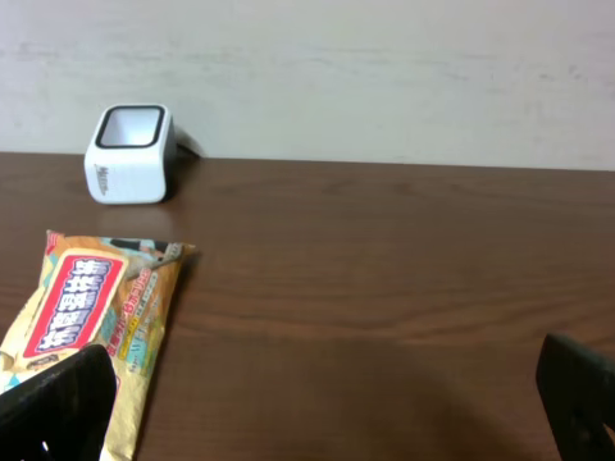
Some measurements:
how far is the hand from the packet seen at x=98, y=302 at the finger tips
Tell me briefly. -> 23.4 centimeters in a straight line.
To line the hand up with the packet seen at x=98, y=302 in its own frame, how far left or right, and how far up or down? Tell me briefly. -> You'd move 14.8 centimeters left and 8.9 centimeters down.
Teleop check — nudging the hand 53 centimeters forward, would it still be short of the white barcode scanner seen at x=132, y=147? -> no
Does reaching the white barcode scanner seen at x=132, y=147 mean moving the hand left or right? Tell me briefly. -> That's left.
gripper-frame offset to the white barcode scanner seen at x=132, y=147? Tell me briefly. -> It's 21.3 centimeters left, 4.0 centimeters down and 39.2 centimeters forward.
